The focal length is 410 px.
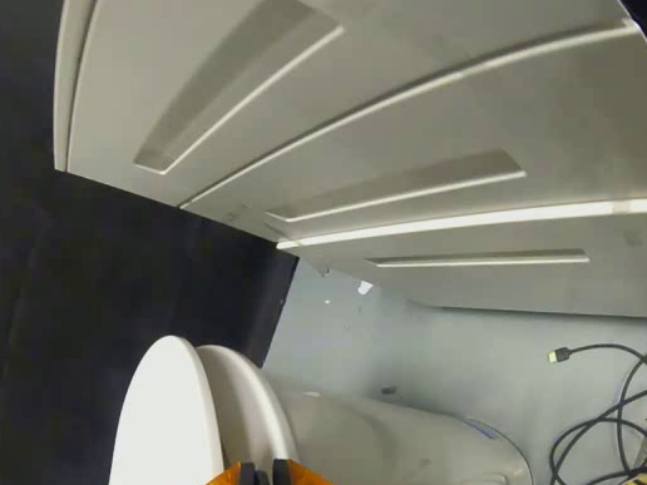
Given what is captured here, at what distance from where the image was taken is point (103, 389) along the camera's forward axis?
2.890 ft

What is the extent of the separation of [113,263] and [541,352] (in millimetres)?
882

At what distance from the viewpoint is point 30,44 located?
666 millimetres

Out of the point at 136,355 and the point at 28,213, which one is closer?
the point at 28,213

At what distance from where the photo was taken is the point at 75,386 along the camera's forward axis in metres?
0.83

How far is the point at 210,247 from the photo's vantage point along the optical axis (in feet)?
3.38

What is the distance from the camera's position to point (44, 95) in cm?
72.0

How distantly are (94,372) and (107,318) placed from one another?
0.17 meters

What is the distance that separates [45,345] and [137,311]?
9.95 inches

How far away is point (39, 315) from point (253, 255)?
1.935 feet

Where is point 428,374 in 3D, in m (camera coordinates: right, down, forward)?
(0.150, 0.202, 0.530)

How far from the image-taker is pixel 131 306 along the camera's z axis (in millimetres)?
912

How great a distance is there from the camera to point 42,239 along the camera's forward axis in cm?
75.7

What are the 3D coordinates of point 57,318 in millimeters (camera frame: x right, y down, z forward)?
(-614, 185, 792)

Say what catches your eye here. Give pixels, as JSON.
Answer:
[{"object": "white toilet lid", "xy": [162, 439]}, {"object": "white panelled door", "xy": [403, 75]}, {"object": "white seat ring", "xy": [241, 405]}]

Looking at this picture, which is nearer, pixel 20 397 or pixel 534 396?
pixel 534 396

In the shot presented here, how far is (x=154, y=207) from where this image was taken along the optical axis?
92.3 cm

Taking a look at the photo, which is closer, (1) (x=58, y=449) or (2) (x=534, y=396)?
(2) (x=534, y=396)
